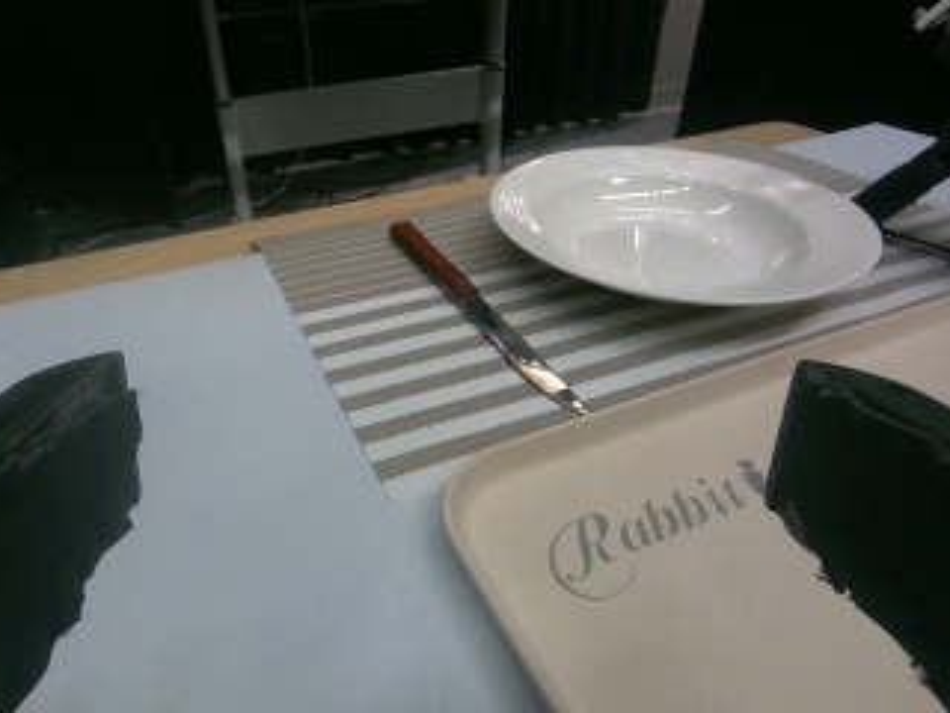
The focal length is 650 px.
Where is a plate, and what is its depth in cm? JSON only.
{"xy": [681, 221], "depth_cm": 42.7}
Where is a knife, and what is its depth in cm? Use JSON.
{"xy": [485, 316], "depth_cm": 34.8}
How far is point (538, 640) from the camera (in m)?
0.202
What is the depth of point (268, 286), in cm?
39.2
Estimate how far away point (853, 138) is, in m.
0.566
